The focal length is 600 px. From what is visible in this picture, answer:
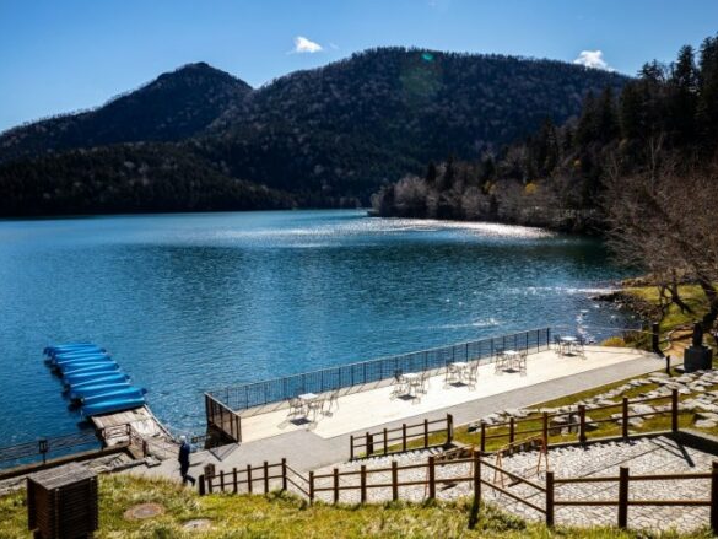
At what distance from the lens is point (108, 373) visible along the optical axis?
1639 inches

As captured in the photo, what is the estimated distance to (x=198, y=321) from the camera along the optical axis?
58.5m

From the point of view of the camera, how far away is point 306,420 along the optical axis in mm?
26886

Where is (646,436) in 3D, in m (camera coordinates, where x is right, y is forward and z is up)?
(8.07, 16.90, -4.69)

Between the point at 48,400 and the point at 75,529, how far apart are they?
30.9 m

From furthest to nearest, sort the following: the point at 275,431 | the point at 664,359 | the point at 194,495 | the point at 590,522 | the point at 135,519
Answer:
the point at 664,359 > the point at 275,431 > the point at 194,495 > the point at 135,519 > the point at 590,522

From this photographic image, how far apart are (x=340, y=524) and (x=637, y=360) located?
974 inches

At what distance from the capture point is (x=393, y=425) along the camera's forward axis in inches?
1001

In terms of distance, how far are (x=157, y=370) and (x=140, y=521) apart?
28641mm

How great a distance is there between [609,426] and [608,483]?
6.24 metres

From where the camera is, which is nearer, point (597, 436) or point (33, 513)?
point (33, 513)

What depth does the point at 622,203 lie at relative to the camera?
183 ft

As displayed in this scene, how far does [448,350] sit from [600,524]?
3499cm

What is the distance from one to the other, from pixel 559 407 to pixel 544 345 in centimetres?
1649

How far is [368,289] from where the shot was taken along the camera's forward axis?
242 ft

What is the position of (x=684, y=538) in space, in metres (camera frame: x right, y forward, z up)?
(5.10, 9.43, -4.22)

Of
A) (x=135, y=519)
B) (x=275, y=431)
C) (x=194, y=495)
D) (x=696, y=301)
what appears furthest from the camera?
(x=696, y=301)

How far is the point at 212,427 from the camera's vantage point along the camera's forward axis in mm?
27721

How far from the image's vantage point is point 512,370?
33206mm

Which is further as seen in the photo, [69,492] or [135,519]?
[135,519]

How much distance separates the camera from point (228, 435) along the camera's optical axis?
26.0 meters

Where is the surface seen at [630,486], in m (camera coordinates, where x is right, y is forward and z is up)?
(5.86, 13.00, -4.70)

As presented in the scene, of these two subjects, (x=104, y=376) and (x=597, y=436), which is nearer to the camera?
(x=597, y=436)
